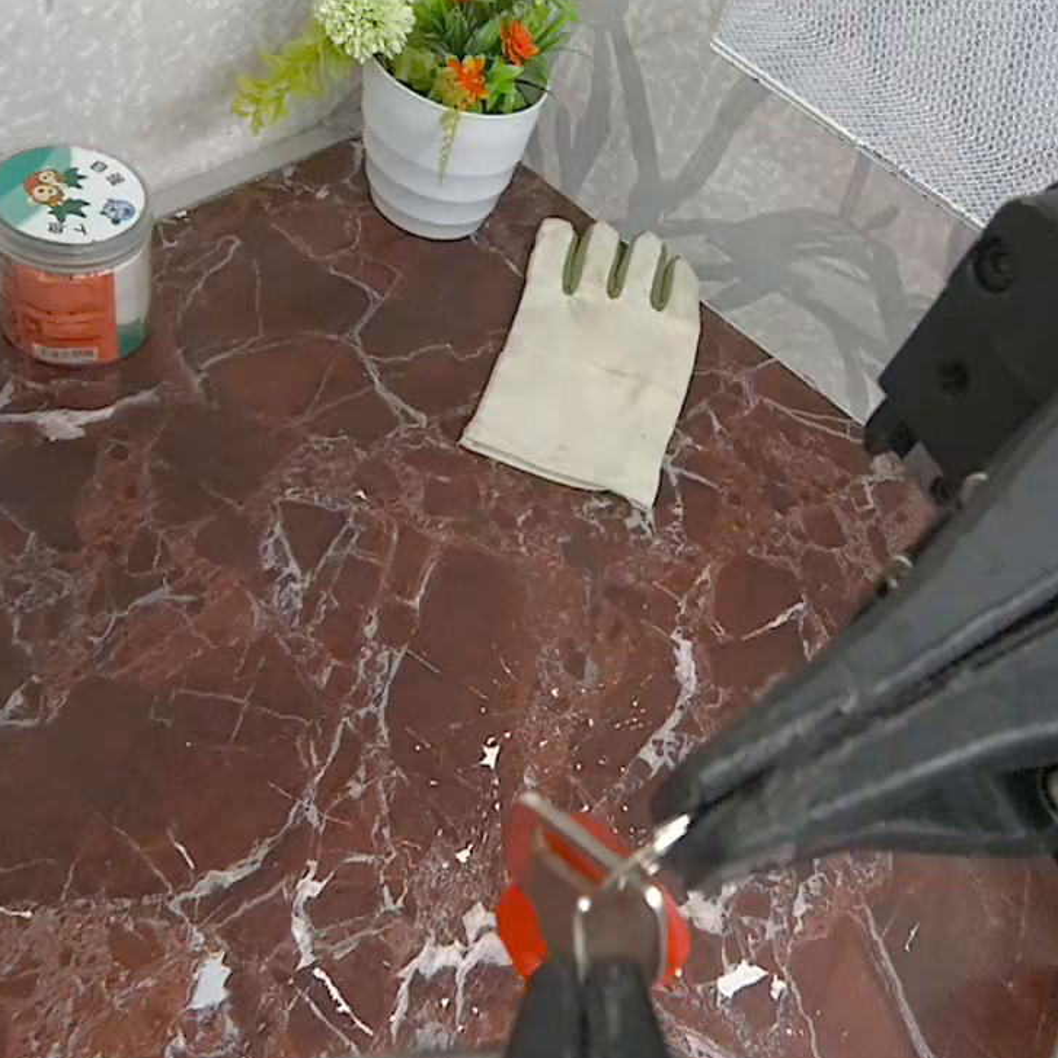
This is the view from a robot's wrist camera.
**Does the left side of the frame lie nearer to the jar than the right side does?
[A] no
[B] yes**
B

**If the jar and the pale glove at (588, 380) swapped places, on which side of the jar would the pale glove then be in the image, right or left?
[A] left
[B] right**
A

